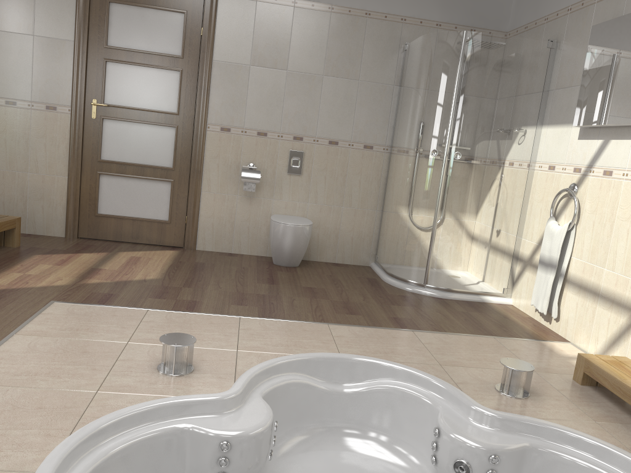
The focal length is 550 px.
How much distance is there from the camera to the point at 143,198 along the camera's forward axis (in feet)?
15.0

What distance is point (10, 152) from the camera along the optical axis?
4.37 metres

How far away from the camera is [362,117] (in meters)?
4.63

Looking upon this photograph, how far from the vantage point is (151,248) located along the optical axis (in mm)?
4511

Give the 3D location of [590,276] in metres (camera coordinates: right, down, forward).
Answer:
(1.61, 0.23, 3.21)

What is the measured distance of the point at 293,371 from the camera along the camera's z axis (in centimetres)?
252

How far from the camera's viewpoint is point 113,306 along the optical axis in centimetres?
297

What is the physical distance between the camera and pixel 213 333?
2752mm

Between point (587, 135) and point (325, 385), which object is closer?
point (325, 385)

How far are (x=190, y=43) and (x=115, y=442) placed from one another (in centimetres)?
344

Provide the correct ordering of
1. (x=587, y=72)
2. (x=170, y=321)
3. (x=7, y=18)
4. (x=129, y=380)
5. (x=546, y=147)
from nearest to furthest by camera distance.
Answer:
(x=129, y=380) → (x=170, y=321) → (x=587, y=72) → (x=546, y=147) → (x=7, y=18)

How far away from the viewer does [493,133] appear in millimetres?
3882

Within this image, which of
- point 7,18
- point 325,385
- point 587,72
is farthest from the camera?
point 7,18

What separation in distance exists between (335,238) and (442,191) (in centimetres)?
115

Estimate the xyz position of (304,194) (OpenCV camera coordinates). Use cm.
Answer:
(-9, -36, 469)

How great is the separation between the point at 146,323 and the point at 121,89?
7.92ft

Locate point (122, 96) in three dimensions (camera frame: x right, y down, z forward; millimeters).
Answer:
(-1557, -1134, 4419)

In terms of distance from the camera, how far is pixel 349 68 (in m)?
4.55

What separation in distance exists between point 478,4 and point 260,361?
3.65 m

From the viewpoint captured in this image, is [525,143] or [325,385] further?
[525,143]

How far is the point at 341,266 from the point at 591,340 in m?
2.09

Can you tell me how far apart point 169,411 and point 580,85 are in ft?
9.85
